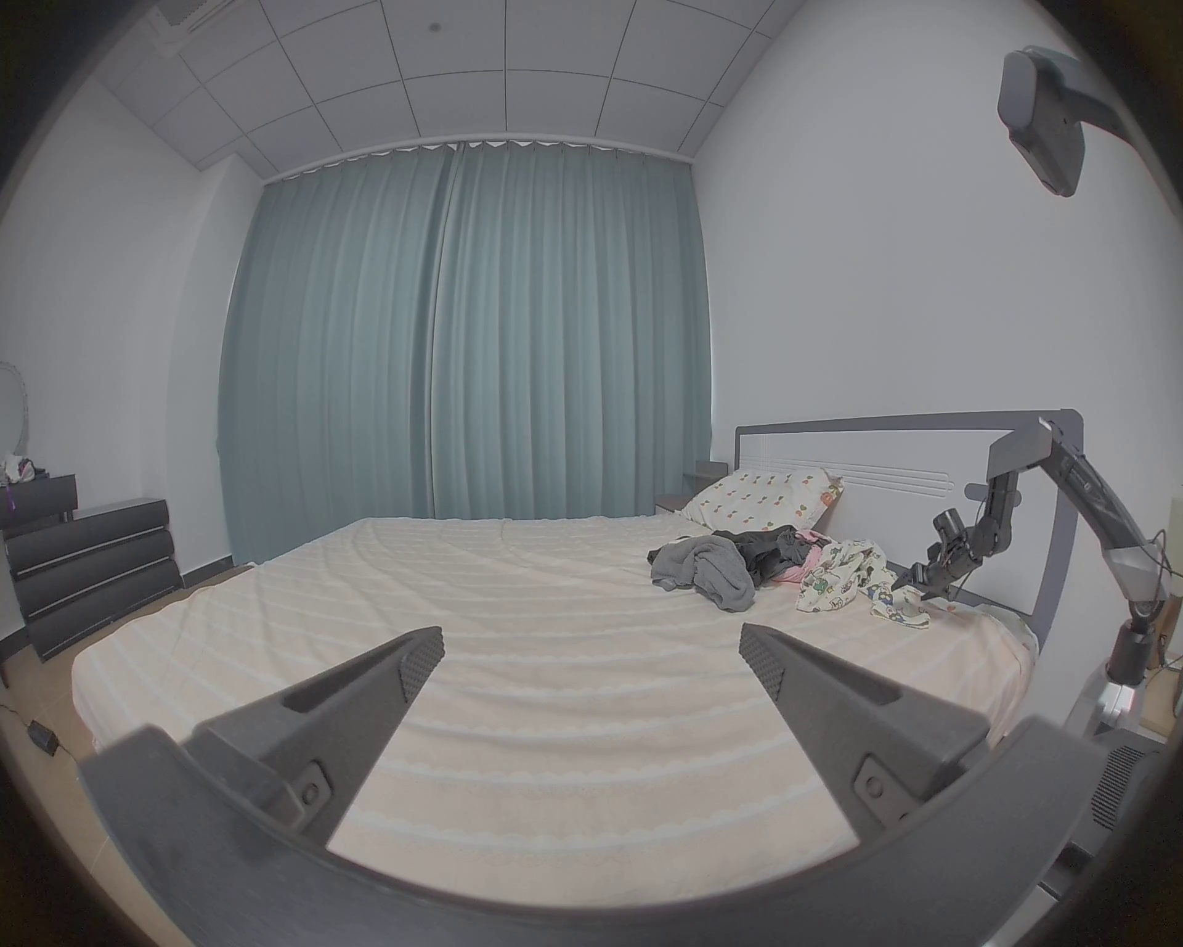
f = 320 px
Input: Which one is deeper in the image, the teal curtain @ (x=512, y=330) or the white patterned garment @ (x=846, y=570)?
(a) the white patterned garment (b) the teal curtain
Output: b
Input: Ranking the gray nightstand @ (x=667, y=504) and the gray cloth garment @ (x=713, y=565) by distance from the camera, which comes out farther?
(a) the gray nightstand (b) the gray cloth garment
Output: a
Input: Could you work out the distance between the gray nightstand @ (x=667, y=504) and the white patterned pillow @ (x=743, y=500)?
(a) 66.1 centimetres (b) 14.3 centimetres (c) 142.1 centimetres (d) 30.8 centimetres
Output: a
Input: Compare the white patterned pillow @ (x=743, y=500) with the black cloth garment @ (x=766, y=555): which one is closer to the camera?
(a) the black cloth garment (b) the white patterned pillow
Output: a
